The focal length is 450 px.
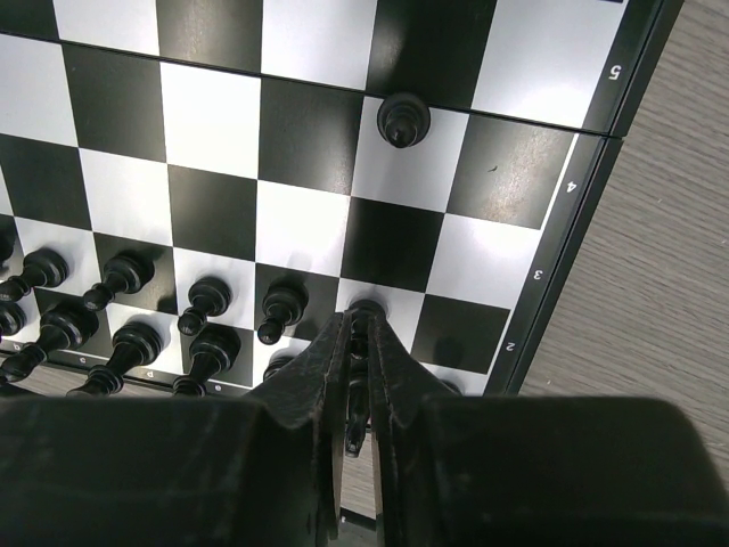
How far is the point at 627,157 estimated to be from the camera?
14.6 centimetres

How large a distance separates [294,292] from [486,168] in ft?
0.263

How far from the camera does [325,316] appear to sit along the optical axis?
17.1cm

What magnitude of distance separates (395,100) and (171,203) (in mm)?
86

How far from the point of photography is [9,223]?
16.8 cm

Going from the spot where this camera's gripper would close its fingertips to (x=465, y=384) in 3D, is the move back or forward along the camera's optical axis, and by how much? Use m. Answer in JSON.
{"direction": "forward", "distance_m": 0.030}

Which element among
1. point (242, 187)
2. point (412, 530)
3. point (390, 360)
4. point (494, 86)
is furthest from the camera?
point (242, 187)

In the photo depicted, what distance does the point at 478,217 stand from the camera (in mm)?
145

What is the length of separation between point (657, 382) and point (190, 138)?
0.206 meters

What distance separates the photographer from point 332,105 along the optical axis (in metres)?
0.133

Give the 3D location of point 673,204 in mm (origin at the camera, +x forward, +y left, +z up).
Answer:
(151, -105, 23)

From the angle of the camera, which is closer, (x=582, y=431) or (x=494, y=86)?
(x=582, y=431)

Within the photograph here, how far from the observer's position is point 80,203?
0.160 metres

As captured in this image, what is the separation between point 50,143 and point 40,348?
79 mm

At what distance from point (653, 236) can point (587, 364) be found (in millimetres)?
60

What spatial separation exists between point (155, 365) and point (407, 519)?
16.3 cm

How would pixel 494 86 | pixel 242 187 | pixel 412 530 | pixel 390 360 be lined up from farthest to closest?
pixel 242 187, pixel 494 86, pixel 390 360, pixel 412 530

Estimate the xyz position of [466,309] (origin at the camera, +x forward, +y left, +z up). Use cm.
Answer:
(16.2, -3.6, -1.3)

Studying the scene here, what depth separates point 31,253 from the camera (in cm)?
16.9

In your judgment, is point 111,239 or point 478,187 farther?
point 111,239

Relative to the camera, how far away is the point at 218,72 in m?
0.133

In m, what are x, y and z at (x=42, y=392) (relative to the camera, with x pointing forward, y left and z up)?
(0.239, 0.175, -0.065)

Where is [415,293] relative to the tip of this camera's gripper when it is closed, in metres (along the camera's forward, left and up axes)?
(0.012, -0.020, 0.011)

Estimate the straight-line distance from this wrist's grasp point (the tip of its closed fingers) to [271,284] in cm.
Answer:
3.9

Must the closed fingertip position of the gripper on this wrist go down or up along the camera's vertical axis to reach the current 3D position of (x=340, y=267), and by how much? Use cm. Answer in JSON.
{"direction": "up", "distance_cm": 2.0}

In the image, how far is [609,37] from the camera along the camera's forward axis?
4.61 inches
